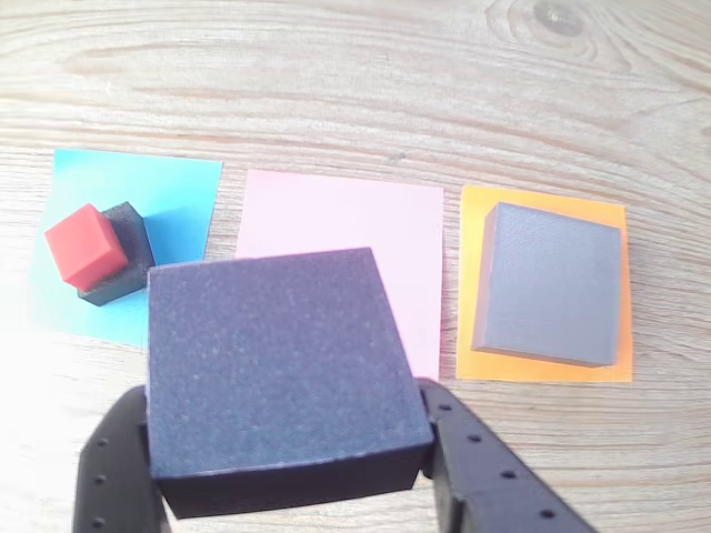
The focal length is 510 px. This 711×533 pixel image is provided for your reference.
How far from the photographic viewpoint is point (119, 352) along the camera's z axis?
255 millimetres

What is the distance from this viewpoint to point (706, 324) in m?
0.272

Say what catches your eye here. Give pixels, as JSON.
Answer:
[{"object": "black block", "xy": [280, 373]}]
